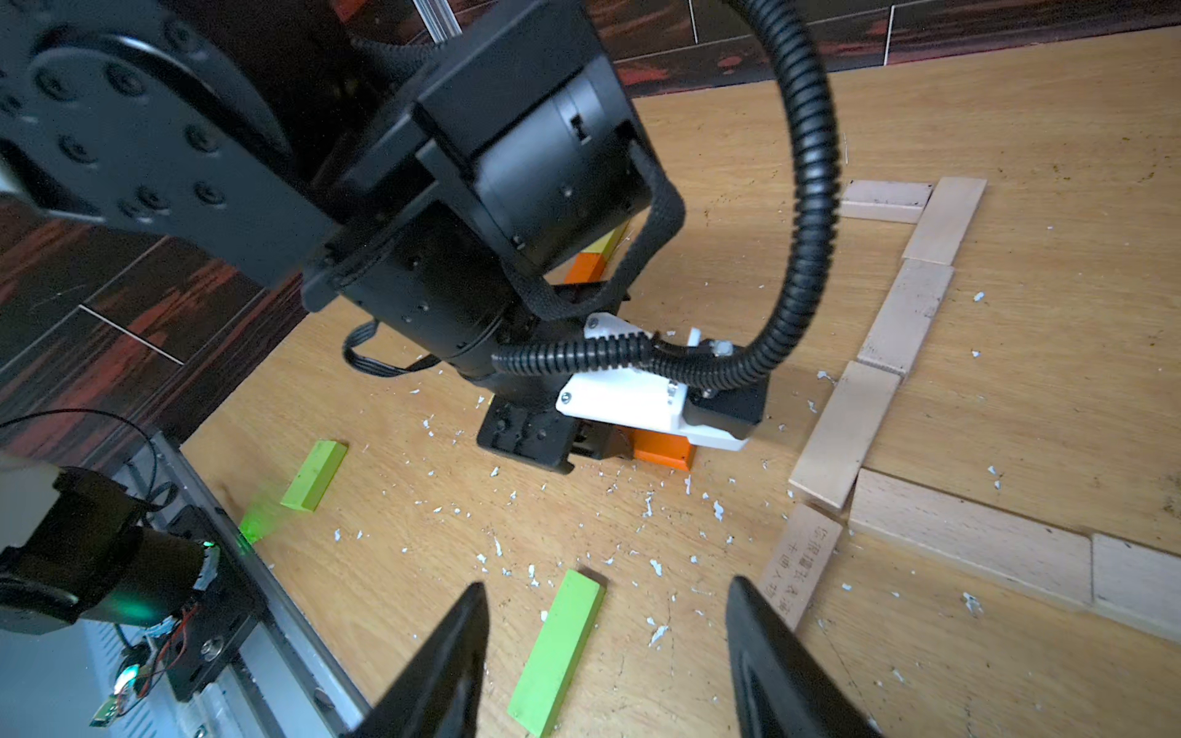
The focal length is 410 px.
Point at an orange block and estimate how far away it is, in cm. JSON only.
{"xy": [666, 449], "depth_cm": 27.5}
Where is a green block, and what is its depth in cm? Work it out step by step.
Location: (539, 693)
Edge pixels: (534, 645), (577, 662)
Span in pixels = sqrt((577 - 534)^2 + (662 - 645)^2) = 46 px
True span: about 2.6 cm
Distance = focal length * true span / span in pixels = 410 * 2.6 / 46 = 23.2 cm
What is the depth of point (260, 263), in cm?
11.8
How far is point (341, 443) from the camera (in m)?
0.417
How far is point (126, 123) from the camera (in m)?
0.091
